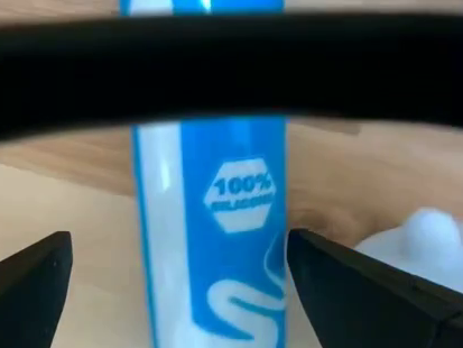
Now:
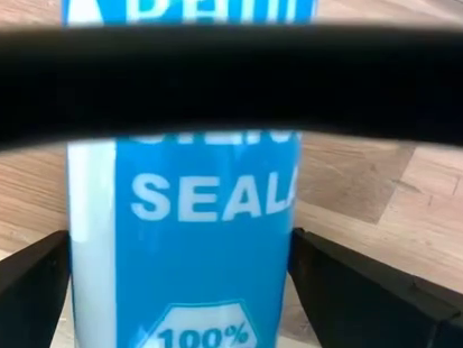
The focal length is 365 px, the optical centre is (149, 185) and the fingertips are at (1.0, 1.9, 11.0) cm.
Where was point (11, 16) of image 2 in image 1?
[68, 9]
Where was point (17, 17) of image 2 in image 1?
[73, 10]
